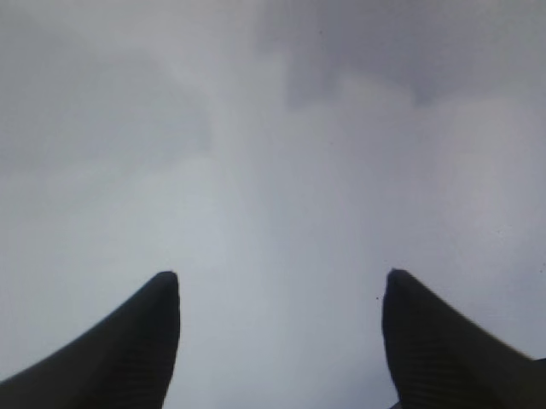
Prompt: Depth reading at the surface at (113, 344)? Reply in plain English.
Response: The depth is 8.1 cm.

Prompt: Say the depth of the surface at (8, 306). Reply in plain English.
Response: Close to 25.5 cm.

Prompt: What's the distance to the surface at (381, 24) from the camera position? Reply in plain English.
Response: The camera is 22.1 cm from the surface at (381, 24).

